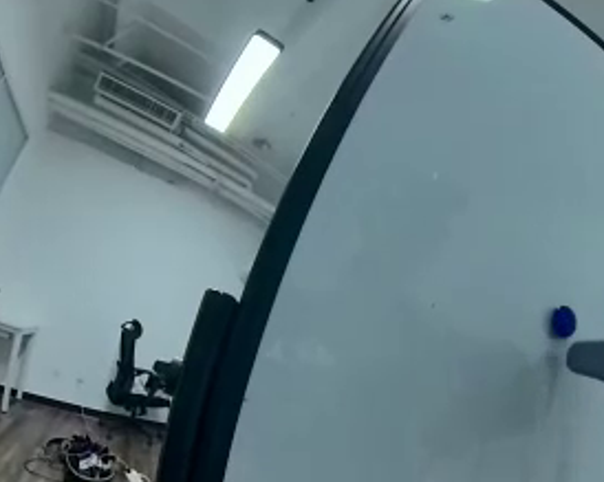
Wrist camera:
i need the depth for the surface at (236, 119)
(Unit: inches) 141.4 in.
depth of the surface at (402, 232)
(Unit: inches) It's about 9.4 in away.
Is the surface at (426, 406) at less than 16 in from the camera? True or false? true
